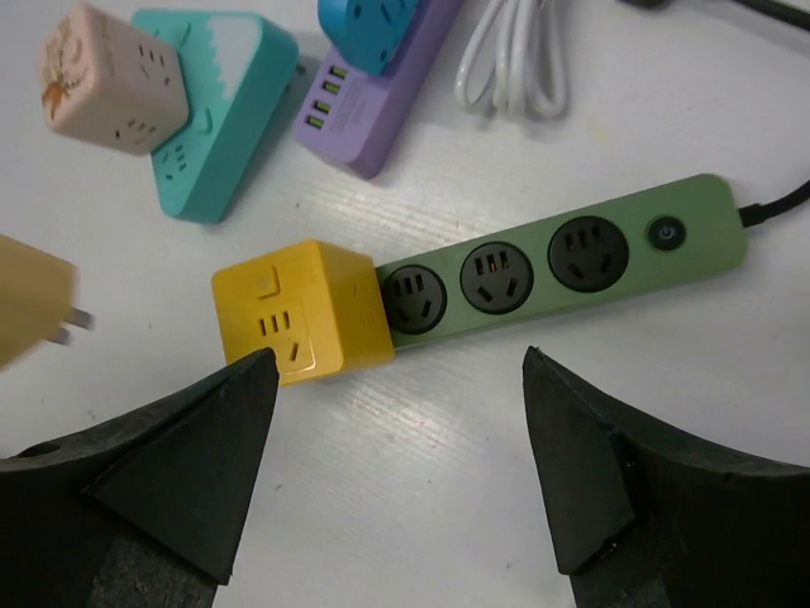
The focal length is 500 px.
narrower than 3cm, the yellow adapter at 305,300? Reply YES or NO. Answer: NO
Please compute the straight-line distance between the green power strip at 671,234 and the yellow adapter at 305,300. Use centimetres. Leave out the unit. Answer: 16.5
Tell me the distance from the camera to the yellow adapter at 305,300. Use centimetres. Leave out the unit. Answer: 21.1
